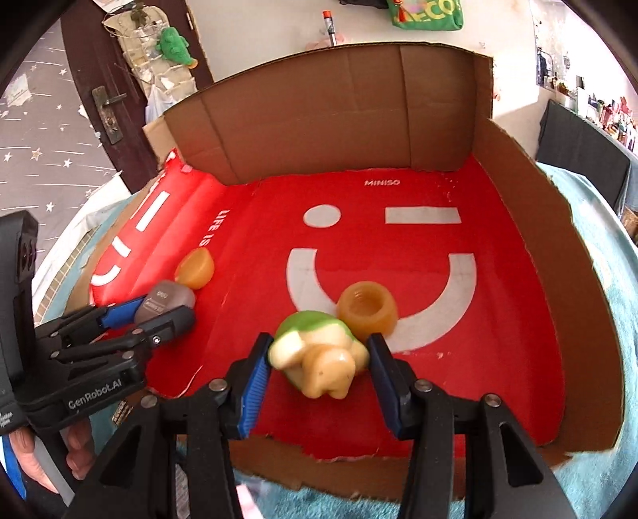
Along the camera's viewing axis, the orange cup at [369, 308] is 13.2 cm out.
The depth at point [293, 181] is 26.1 cm.
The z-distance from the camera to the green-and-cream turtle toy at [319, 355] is 9.1 cm.
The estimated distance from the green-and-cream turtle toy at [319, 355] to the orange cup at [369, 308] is 5.1 cm.
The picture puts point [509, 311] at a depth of 11.5 cm.
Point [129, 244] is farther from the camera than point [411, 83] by 4.9 cm.
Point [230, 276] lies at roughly 18.7 cm from the camera.
